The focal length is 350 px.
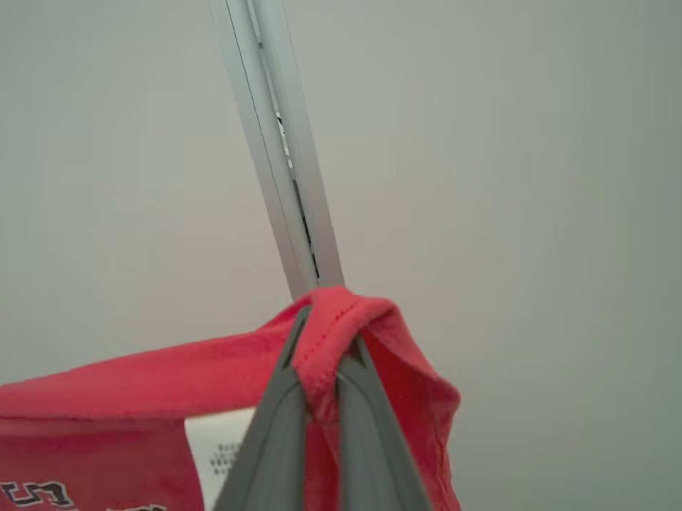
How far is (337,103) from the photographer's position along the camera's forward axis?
1.274 feet

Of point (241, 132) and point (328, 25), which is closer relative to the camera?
point (328, 25)

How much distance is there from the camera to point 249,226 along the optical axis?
43.2cm

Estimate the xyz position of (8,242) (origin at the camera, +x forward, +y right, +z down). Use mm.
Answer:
(484, -493, -21)

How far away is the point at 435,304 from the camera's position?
1.374 ft

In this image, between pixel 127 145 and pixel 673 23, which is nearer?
pixel 673 23

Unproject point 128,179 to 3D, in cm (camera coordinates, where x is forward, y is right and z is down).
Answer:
(44.7, -27.7, -10.0)

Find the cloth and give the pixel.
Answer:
(79, 426)

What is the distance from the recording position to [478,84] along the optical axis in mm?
356

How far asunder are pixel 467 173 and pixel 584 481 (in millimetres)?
419

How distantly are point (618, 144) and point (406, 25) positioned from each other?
0.229m

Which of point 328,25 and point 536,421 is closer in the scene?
point 328,25

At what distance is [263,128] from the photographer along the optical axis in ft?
1.320

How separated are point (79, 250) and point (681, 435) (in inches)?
31.90

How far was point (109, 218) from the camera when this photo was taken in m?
0.467

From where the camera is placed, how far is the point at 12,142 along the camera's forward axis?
44.7 centimetres

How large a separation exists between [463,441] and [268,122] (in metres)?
0.468

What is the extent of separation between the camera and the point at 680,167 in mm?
336
